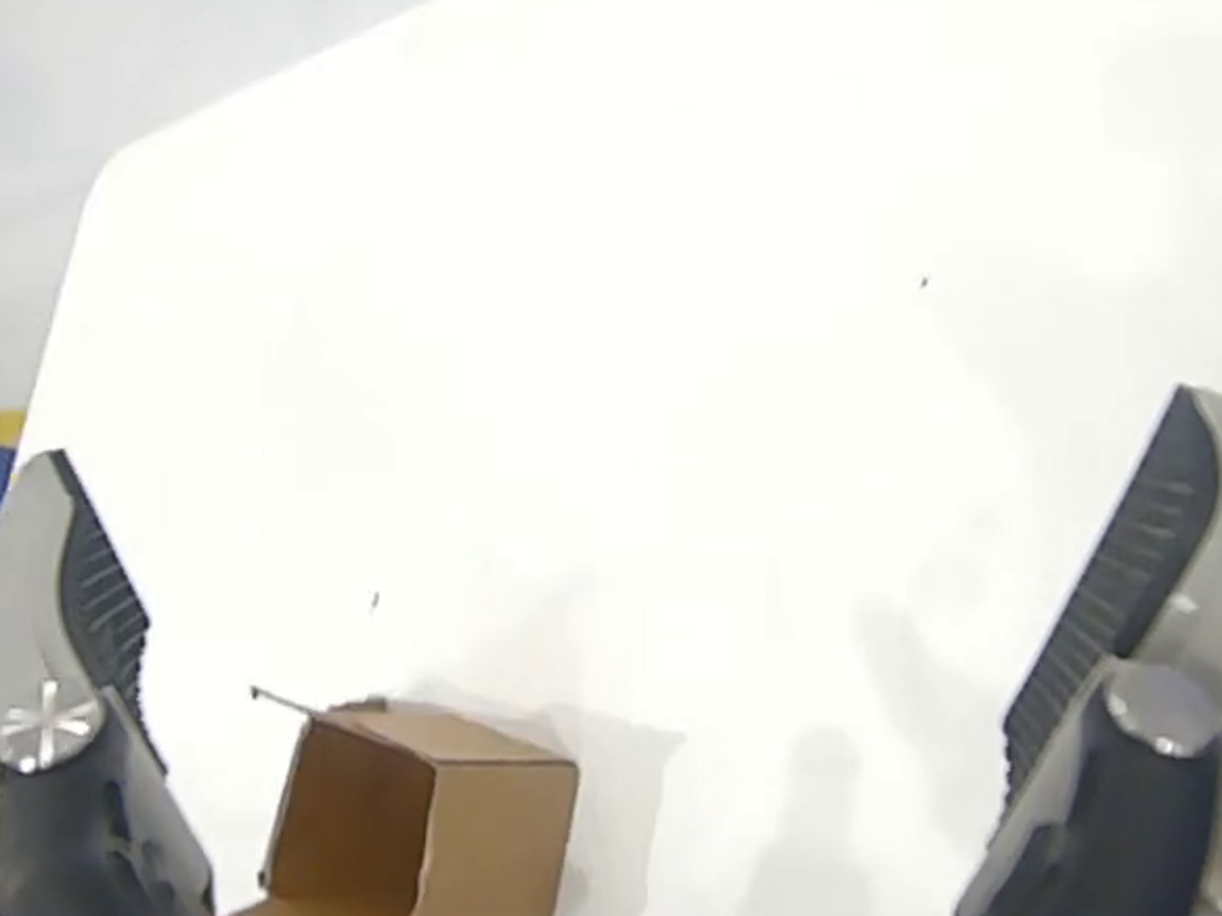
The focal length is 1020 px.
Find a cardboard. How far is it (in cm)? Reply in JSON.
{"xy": [470, 875], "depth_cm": 36.7}
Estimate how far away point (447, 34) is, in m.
0.63
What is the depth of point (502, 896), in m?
0.38
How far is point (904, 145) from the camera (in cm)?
41.1
